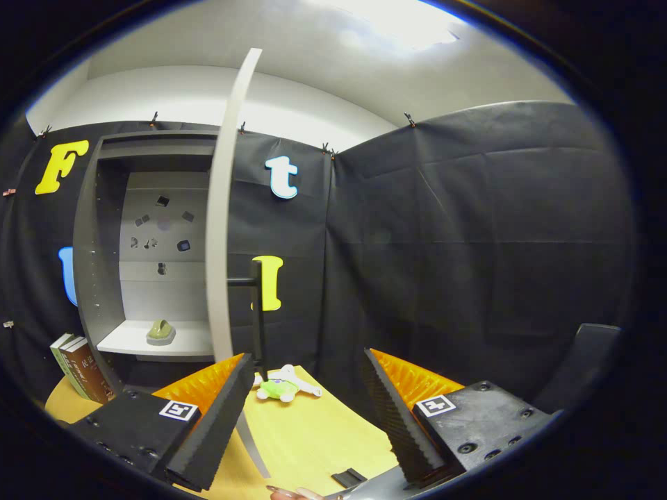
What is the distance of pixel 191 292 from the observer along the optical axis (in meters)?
0.673

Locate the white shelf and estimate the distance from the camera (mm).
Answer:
(136, 342), 389 mm

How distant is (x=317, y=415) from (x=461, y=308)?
64.1 cm

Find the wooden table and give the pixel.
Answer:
(310, 430)

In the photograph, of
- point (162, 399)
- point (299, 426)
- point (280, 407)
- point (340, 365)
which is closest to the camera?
point (162, 399)

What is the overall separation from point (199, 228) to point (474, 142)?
3.588 feet

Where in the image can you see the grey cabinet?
(98,243)

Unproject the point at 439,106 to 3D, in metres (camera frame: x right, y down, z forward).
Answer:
(1.020, -1.503, 1.510)

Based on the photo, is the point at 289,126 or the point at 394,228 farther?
the point at 289,126

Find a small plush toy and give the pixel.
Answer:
(281, 387)

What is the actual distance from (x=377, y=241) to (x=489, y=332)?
2.174ft

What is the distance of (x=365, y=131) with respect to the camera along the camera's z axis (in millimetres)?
1609

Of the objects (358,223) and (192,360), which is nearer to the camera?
(192,360)

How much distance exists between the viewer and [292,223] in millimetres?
1164

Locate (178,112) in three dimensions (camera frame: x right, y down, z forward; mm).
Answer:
(-777, -860, 767)

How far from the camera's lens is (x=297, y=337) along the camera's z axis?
1.154m

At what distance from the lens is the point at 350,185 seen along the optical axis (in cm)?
120.7

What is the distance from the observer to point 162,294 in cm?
61.2

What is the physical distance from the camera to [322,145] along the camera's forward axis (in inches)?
52.10

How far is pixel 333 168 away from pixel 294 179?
0.299 meters

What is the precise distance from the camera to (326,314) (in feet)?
4.043
